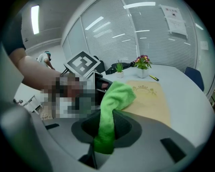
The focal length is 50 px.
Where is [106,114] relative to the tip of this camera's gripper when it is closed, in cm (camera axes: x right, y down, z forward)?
(0.5, 0.3, -1.7)

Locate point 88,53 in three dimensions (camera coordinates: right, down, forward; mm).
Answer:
(-46, -79, 110)

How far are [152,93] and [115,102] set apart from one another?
0.408ft

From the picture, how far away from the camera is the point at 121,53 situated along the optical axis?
2.514 feet

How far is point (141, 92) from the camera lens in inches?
5.74

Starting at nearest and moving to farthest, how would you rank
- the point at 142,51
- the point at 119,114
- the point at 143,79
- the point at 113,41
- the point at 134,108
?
the point at 119,114 < the point at 134,108 < the point at 143,79 < the point at 142,51 < the point at 113,41

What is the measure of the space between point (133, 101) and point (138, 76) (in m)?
0.286

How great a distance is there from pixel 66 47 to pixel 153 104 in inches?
120.98

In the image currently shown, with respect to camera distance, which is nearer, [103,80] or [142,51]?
[103,80]

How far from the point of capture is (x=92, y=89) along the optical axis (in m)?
0.097

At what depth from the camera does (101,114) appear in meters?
0.091

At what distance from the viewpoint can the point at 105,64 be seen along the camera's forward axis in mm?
1081

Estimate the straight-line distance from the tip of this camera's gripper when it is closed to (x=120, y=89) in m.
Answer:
0.058

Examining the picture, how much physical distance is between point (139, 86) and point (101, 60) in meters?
1.082

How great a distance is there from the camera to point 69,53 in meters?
1.690

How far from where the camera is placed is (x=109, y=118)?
0.293 feet

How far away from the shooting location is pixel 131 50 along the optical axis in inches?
25.93

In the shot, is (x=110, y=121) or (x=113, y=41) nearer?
(x=110, y=121)

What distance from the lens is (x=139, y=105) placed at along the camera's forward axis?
112 mm

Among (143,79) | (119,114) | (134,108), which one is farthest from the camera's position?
(143,79)

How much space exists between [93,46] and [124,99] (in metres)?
1.293

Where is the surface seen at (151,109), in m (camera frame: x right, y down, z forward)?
(0.104, 0.058, 0.090)

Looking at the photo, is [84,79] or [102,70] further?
[102,70]

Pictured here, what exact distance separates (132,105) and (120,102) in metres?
0.037

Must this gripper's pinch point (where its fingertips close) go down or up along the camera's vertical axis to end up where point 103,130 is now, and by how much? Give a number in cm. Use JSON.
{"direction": "down", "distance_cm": 3.7}

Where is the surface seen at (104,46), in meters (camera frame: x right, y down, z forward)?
(-0.061, -0.752, 0.856)

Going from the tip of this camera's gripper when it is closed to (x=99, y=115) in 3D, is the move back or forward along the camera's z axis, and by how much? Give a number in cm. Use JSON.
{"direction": "back", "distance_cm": 1.9}
